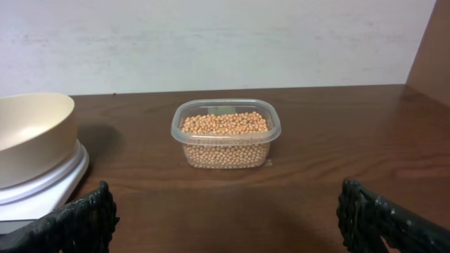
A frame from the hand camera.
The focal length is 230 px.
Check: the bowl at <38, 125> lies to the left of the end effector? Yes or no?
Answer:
Yes.
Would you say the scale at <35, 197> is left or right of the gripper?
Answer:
I'm going with left.
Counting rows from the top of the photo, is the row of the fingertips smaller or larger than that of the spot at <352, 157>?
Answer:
The row number is larger for the fingertips.
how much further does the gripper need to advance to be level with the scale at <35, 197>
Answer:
Close to 14.4 cm.
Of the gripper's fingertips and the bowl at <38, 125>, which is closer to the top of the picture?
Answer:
The bowl at <38, 125> is nearer the top of the picture than the gripper's fingertips.
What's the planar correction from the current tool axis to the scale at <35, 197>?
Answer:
Go 23.3 cm to the left and 12.6 cm down.
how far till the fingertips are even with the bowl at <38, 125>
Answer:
Still 25.2 cm.
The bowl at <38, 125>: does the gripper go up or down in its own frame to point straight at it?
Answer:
In the gripper's own frame, the vertical direction toward the bowl at <38, 125> is down.
